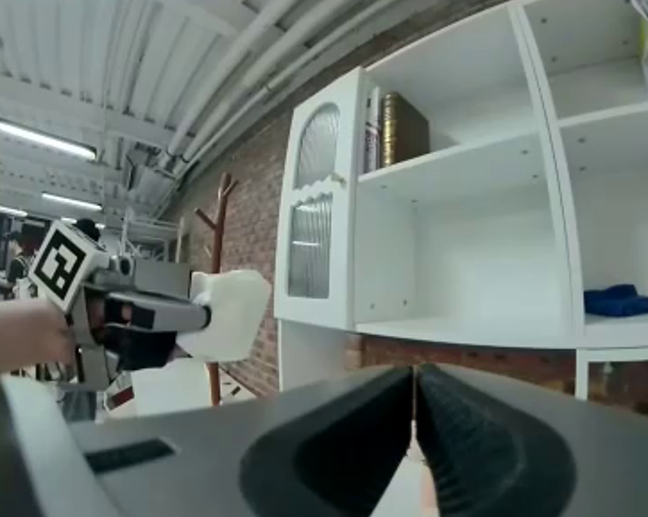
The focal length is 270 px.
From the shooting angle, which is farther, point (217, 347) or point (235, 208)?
point (235, 208)

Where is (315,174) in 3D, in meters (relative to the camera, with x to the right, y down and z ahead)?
(-0.027, -0.219, 0.702)

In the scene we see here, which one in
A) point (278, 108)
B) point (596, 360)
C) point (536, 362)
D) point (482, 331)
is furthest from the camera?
point (278, 108)

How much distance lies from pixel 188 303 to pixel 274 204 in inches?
51.58

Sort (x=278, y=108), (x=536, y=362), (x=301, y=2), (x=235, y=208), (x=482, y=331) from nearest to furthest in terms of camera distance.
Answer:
(x=482, y=331)
(x=536, y=362)
(x=301, y=2)
(x=278, y=108)
(x=235, y=208)

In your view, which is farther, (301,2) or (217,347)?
(301,2)

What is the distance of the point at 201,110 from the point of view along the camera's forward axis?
1.867 meters

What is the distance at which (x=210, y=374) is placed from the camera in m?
0.929

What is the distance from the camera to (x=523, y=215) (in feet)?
1.608

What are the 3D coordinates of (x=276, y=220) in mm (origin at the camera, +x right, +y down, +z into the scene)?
(-260, -200, 1504)

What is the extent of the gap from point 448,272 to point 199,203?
9.443ft

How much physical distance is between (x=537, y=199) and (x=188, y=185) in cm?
391.4

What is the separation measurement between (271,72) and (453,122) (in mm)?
1362

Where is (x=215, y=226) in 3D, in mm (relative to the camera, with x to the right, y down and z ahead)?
(-383, -107, 973)

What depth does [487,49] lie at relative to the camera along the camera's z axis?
0.434m

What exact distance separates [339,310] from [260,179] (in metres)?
1.408

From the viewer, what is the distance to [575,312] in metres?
0.244

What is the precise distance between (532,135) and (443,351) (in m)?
0.617

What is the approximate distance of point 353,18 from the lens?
3.226 ft

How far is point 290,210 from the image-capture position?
2.506 feet

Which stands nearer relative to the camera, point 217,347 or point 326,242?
point 217,347

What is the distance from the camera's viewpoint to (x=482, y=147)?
365 mm

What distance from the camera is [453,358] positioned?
67.7 centimetres
